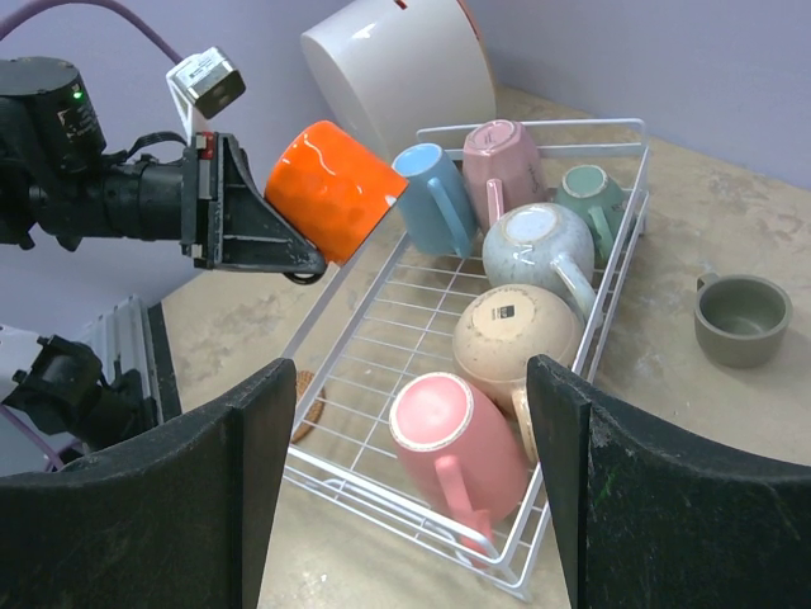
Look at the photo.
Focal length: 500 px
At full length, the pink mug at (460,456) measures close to 4.2 inches.
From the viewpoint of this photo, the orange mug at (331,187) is 14.4 inches away.
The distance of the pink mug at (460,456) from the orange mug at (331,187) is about 8.3 inches.
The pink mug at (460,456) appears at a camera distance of 11.8 inches.
